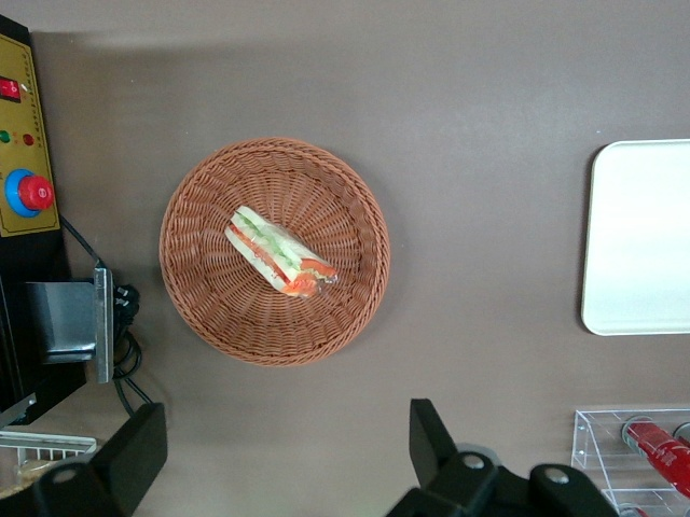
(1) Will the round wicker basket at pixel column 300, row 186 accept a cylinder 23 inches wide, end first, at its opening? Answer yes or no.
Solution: no
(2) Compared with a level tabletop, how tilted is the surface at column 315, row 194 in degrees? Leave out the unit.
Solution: 4
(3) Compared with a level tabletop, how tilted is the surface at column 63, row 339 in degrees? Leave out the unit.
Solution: 19
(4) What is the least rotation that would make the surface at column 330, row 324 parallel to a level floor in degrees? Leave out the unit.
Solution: 50
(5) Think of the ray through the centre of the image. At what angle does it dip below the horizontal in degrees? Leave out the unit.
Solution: 80
